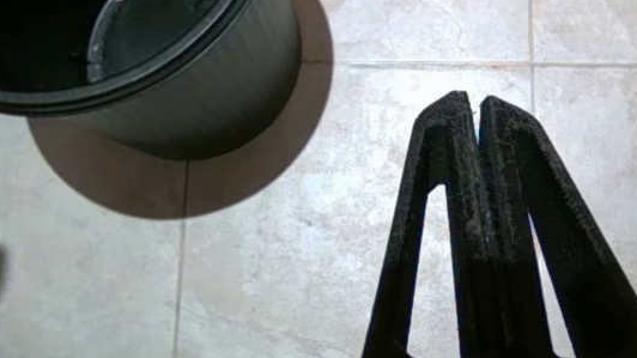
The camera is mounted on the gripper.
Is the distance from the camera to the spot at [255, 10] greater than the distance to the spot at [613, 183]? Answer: no
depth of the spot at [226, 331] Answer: 0.678 m
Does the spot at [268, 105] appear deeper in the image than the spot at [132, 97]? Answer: yes
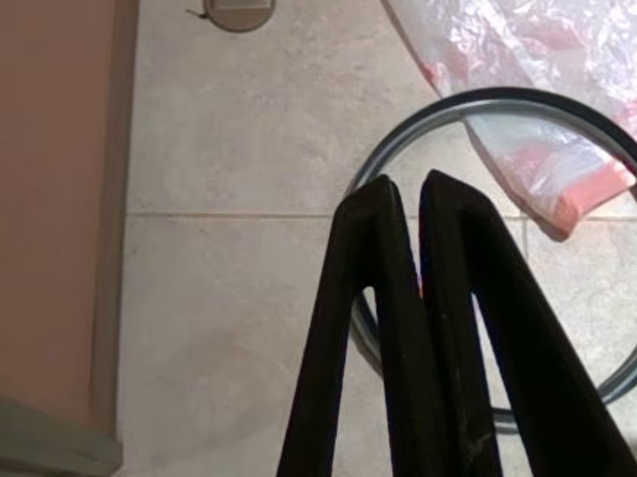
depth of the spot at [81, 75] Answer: 0.591 m
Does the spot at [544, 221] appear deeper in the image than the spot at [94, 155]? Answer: yes
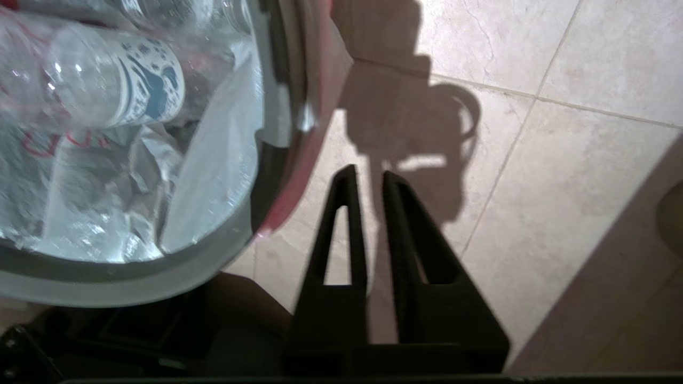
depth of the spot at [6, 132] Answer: 0.201 m
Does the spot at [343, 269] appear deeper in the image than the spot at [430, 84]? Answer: yes
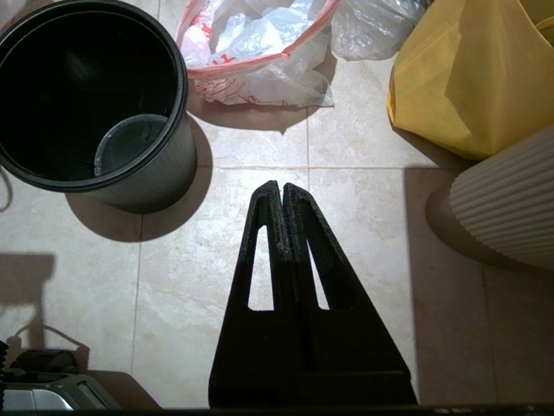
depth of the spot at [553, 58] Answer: 0.399 m
